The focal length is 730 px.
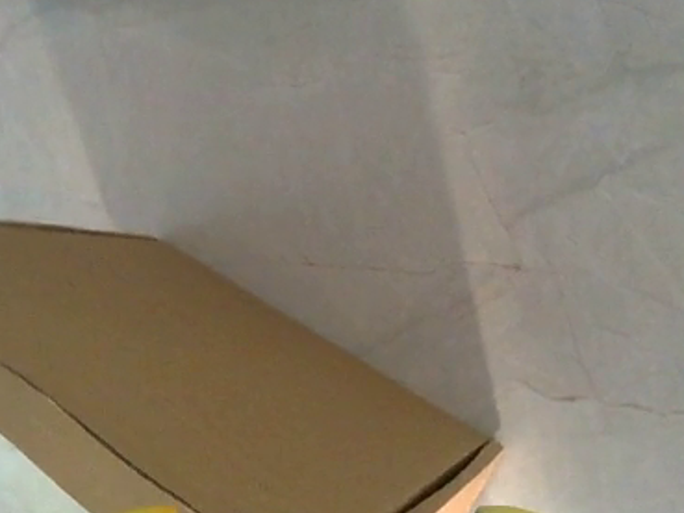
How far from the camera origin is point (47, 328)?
0.733 feet

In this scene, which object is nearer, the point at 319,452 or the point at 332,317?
the point at 319,452

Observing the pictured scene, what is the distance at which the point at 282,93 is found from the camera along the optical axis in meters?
0.332

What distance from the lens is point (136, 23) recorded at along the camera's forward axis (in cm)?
37.2

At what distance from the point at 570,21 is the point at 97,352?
201 mm

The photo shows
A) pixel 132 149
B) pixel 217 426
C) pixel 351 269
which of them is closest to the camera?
pixel 217 426

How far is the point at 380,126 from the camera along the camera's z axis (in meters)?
0.310

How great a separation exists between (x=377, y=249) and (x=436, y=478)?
0.106 meters

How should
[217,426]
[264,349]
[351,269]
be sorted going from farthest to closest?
1. [351,269]
2. [264,349]
3. [217,426]

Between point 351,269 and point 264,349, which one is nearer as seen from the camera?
point 264,349

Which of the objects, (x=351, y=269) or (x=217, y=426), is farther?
(x=351, y=269)

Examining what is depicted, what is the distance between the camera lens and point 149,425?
196 mm

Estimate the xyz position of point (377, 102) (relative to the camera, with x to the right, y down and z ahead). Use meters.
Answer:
(0.015, -0.065, 0.309)

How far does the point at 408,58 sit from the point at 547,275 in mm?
104

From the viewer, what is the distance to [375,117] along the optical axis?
31.1 centimetres

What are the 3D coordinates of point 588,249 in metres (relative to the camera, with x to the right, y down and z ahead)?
(0.091, -0.003, 0.273)

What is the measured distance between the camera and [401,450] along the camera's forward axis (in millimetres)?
255

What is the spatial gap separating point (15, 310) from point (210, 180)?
14.9cm

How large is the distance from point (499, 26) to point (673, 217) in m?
0.095

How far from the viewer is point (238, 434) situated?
0.702 feet

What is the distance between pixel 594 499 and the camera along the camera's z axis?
0.281 meters

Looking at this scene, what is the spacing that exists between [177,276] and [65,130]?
0.138 meters

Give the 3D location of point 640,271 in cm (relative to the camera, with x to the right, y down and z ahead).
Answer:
(10.7, 0.5, 26.5)
